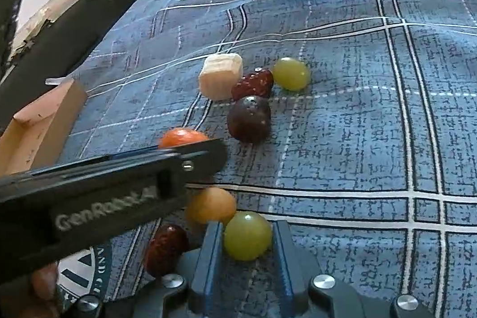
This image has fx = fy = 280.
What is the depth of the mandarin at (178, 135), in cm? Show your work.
Physical span ≈ 2.5 cm
Endpoints: (159, 139), (203, 132)
Apparent span = √((203 − 159)² + (139 − 132)²) = 45 px
Depth = focal length × physical span ÷ apparent span = 280 × 2.5 ÷ 45 = 15.6 cm
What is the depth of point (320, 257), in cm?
11.2
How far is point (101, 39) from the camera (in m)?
1.058
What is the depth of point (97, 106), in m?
0.311
